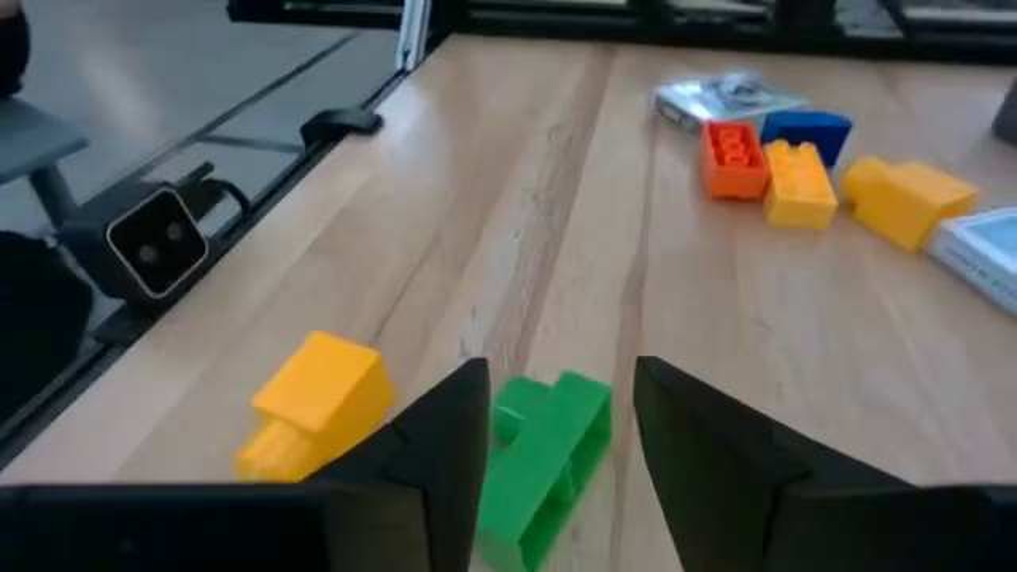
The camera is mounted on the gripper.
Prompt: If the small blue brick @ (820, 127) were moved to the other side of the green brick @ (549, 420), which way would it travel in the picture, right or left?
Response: left

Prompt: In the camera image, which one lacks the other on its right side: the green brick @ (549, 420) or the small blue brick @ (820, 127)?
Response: the small blue brick

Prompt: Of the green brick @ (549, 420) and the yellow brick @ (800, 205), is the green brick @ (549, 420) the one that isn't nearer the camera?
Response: no

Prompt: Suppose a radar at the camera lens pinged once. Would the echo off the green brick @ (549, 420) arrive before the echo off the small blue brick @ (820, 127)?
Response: yes

